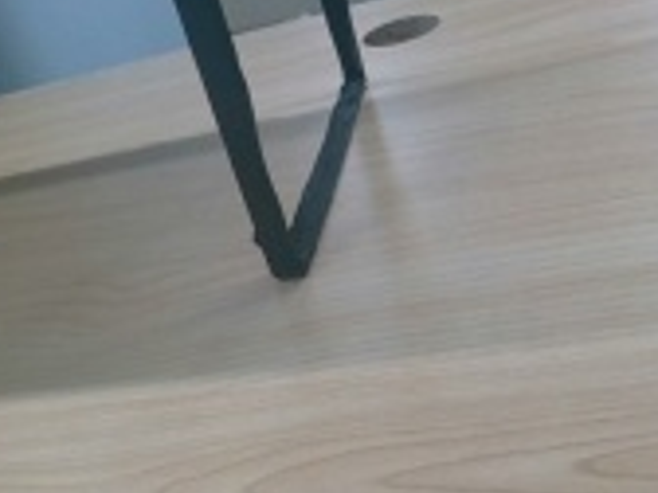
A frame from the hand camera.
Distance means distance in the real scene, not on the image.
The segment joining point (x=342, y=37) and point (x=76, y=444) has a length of 30.1 cm.
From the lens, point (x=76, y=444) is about 27.8 cm away.
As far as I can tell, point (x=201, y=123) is 53.9 cm from the camera.
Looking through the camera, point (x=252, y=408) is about 27.1 cm away.
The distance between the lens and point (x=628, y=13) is 50.2 cm.
